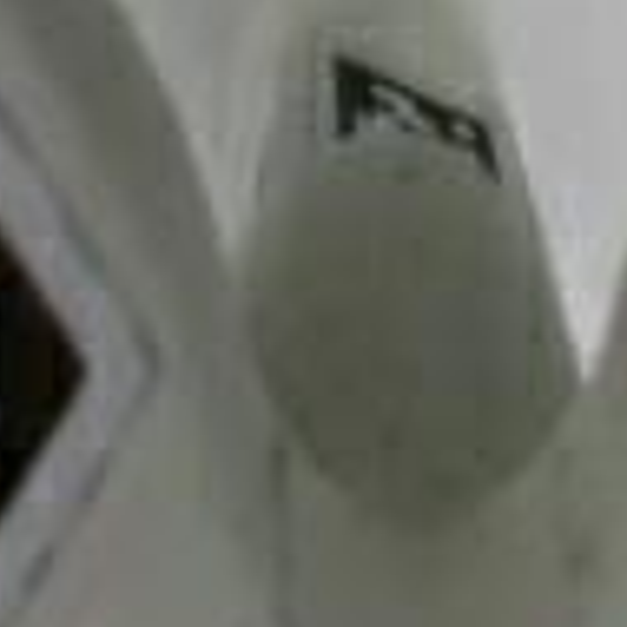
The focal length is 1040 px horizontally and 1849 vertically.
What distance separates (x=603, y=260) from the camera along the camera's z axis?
17.1 centimetres

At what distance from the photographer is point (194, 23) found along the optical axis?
16.4cm

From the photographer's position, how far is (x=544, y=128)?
0.546ft

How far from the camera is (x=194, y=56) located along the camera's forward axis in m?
0.17
